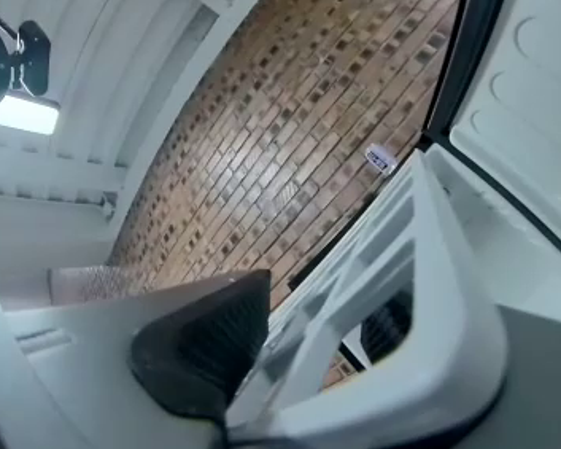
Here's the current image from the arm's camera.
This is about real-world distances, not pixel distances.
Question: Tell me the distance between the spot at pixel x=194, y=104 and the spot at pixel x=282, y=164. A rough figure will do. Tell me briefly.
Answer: Somewhere around 750 millimeters.

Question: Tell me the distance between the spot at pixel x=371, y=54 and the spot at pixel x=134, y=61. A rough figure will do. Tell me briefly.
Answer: Somewhere around 1537 millimeters.

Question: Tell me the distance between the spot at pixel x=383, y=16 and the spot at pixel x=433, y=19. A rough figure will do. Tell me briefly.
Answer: Somewhere around 191 millimeters.

